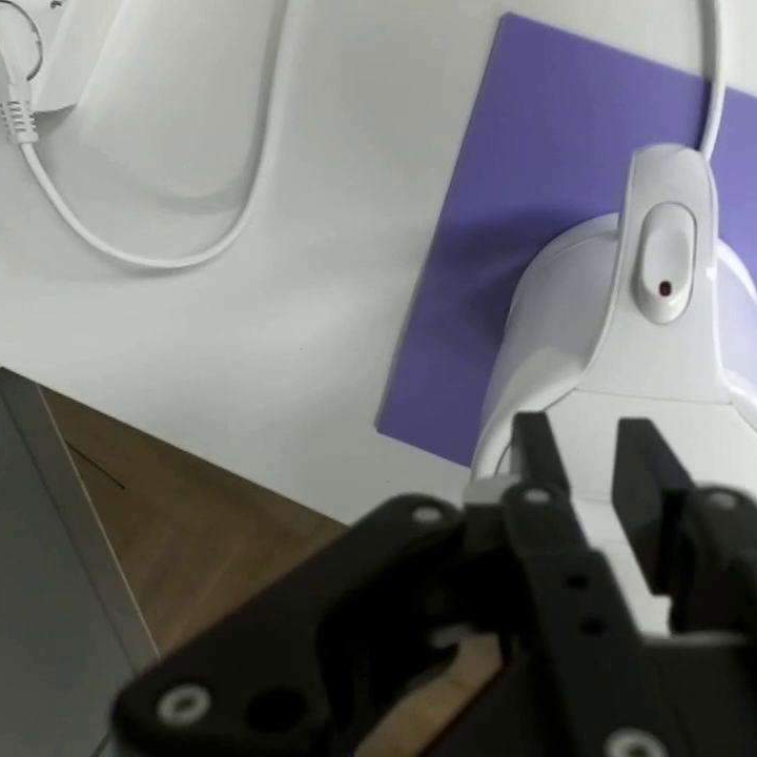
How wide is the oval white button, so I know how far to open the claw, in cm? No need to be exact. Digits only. 2
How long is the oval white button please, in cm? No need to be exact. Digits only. 4
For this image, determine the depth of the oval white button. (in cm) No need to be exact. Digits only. 25
